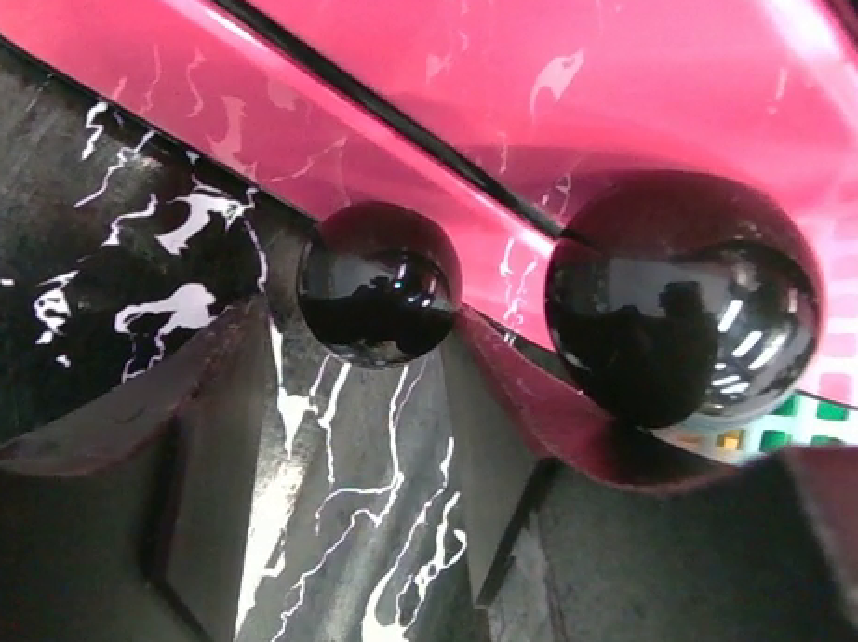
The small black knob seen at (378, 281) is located 1.3 in from the end effector's fingertips.
